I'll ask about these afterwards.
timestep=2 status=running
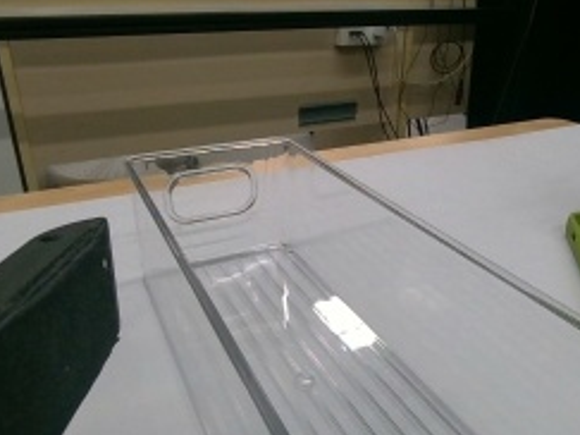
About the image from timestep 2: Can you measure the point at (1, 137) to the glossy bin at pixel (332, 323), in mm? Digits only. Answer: 1288
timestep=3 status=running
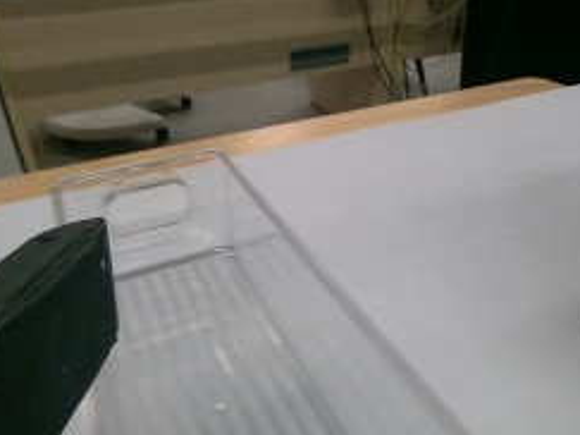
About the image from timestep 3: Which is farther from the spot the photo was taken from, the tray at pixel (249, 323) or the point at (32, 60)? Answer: point at (32, 60)
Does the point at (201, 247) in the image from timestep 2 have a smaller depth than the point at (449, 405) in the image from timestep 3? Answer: No
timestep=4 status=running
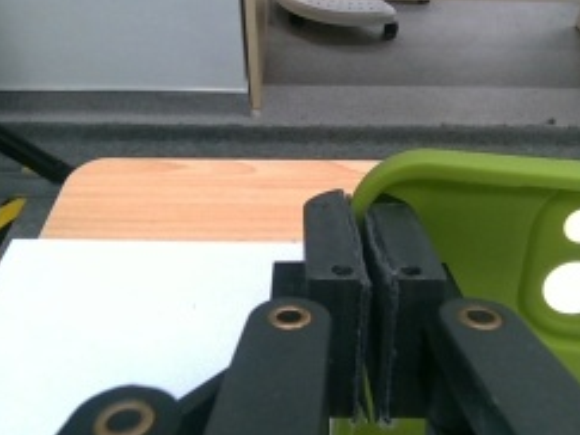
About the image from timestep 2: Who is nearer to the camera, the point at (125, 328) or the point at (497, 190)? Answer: point at (125, 328)
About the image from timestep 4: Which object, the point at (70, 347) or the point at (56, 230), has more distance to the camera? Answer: point at (56, 230)
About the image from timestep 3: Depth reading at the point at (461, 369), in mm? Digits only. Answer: 267
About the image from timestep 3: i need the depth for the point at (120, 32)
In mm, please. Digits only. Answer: 1370
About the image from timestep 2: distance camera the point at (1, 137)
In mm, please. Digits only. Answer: 1292
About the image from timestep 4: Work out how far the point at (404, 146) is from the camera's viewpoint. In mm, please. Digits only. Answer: 1381
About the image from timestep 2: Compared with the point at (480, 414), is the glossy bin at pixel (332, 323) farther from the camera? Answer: Yes
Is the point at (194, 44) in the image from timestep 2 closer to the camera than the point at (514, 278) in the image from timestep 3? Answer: No
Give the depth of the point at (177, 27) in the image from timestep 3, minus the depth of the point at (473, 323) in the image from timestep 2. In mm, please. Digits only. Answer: 1234
